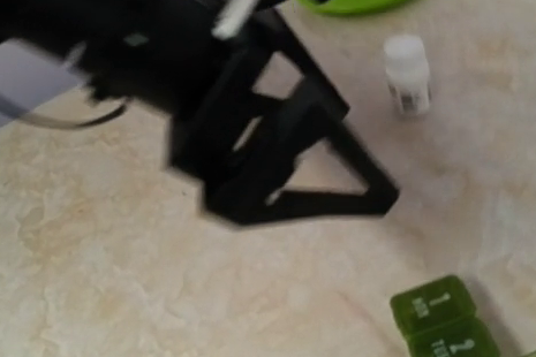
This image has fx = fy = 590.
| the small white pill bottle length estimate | 6.4 centimetres |
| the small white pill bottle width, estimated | 3.2 centimetres |
